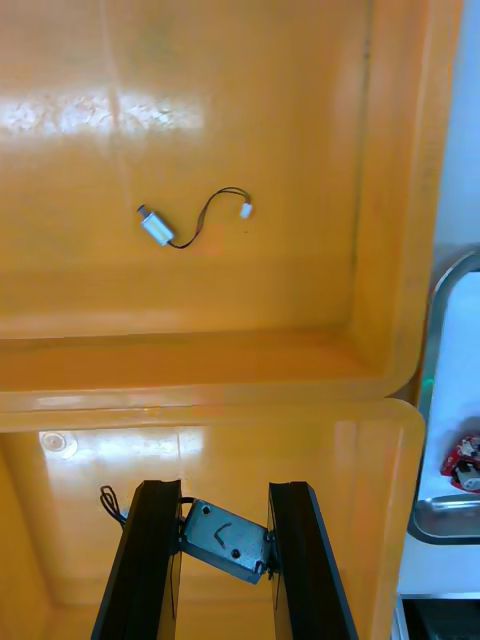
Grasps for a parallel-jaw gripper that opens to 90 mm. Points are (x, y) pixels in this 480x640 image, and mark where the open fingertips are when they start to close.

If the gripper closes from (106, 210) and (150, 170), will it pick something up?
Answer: No

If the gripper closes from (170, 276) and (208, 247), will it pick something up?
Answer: No

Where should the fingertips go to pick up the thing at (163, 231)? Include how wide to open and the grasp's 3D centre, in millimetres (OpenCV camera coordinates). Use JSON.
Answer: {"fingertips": [[137, 238], [174, 206]], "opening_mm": 34, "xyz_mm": [-50, -58, 261]}

